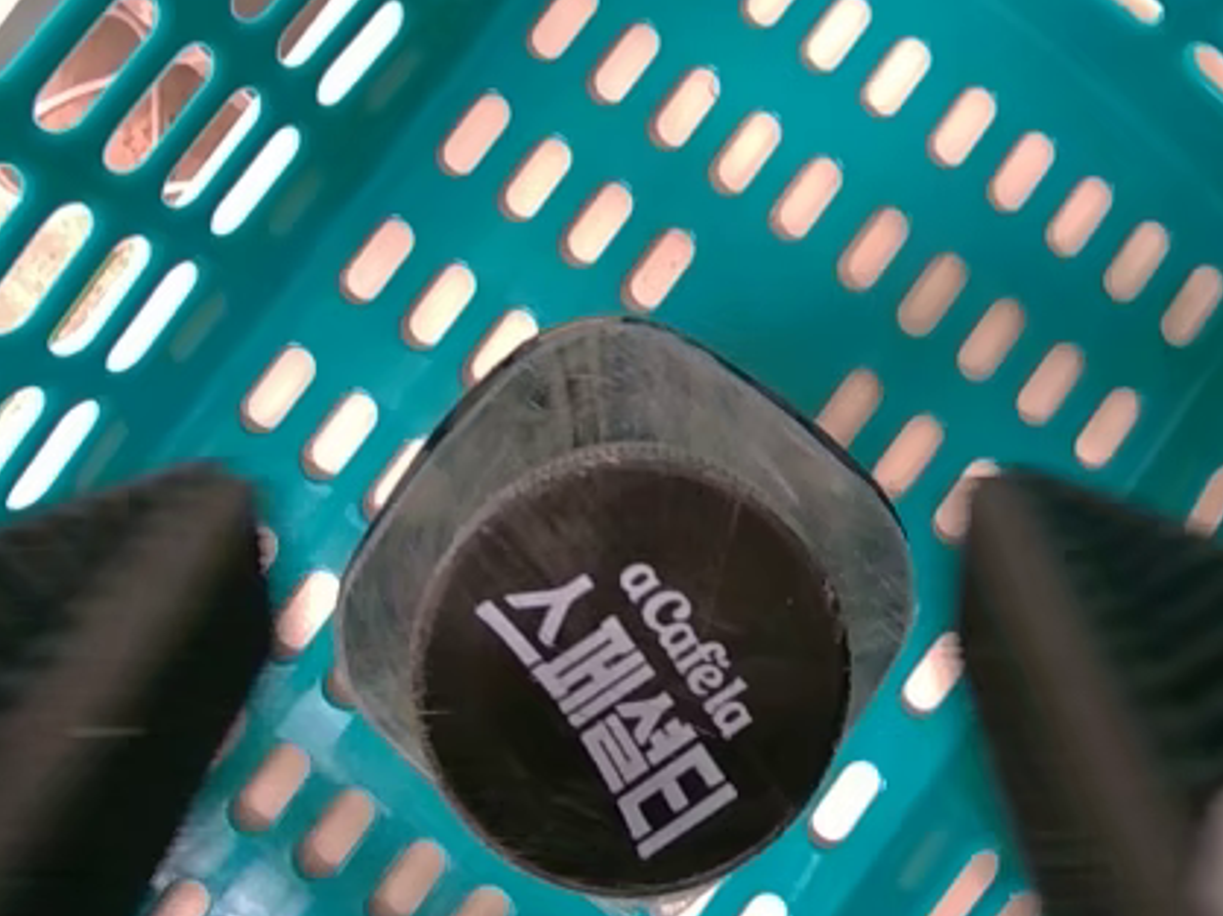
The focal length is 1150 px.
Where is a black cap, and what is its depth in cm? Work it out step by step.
Position in the image: (627, 630)
Edges: (475, 519), (783, 827)
Apparent size = √((783 - 475)² + (827 - 519)²) = 436 px
Real size ≈ 3.9 cm
Depth = focal length · real size / apparent size = 1150 · 3.9 / 436 = 10.3 cm
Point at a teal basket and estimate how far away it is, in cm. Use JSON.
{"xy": [1104, 95], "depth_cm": 27.7}
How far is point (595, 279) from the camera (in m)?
0.27
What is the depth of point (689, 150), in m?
0.27
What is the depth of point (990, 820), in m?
0.24
